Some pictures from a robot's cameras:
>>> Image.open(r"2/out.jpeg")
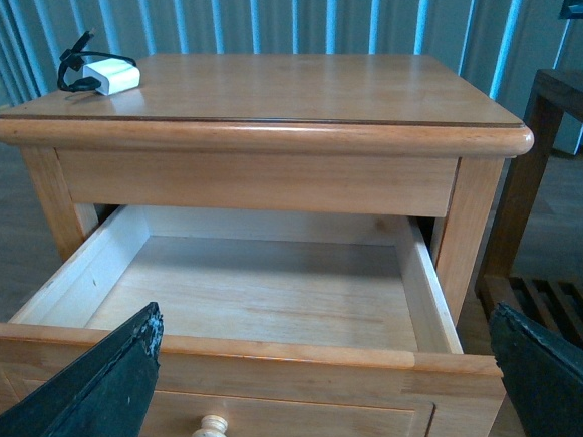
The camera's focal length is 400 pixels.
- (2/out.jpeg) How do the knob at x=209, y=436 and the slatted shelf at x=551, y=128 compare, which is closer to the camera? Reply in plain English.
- Of the knob at x=209, y=436 and the slatted shelf at x=551, y=128, the one in front from the camera's view is the knob.
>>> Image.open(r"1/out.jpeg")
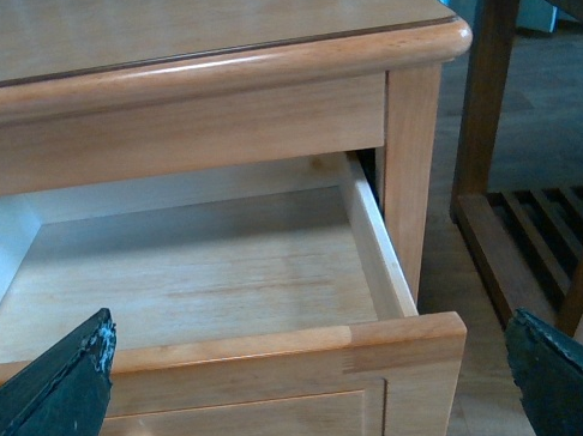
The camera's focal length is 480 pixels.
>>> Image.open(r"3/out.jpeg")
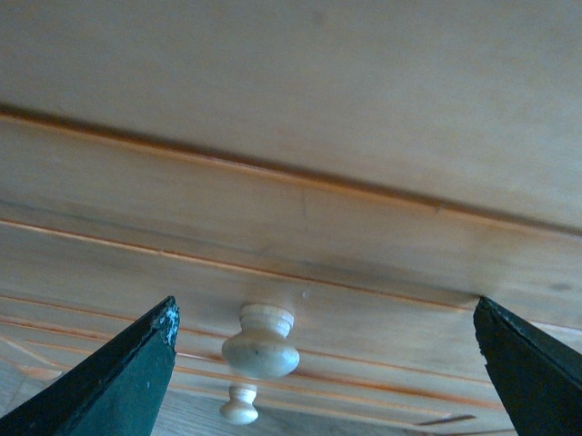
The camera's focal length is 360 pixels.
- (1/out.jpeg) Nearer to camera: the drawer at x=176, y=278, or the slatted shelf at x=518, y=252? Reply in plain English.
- Of the drawer at x=176, y=278 and the slatted shelf at x=518, y=252, the shallower in depth is the drawer.
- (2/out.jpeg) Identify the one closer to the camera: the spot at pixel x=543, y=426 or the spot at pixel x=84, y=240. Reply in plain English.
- Comparing the spot at pixel x=543, y=426 and the spot at pixel x=84, y=240, the smaller distance from the camera belongs to the spot at pixel x=543, y=426.
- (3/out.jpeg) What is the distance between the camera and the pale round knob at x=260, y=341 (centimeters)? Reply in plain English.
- Measured from the camera, the pale round knob at x=260, y=341 is 10.6 centimeters away.
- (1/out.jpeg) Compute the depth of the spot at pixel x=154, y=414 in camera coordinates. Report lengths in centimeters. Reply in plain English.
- The depth of the spot at pixel x=154, y=414 is 25.6 centimeters.
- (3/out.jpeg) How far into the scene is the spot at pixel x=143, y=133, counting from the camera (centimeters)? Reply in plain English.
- The depth of the spot at pixel x=143, y=133 is 6.1 centimeters.
